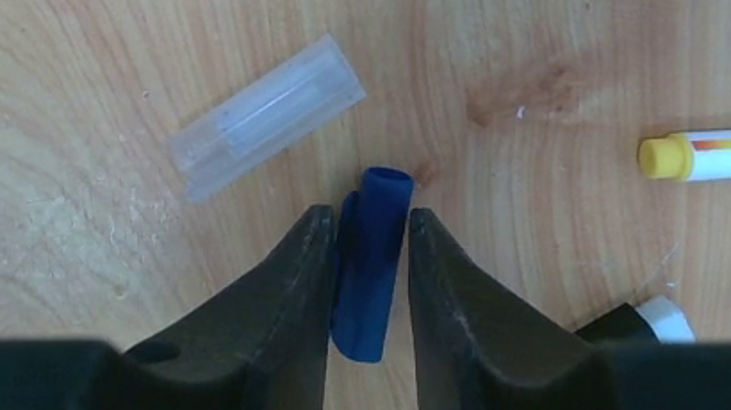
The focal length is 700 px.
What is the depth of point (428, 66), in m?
0.148
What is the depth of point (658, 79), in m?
0.155
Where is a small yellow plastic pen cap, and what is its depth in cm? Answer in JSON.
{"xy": [664, 155], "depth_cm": 15.1}
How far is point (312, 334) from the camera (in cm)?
10.1
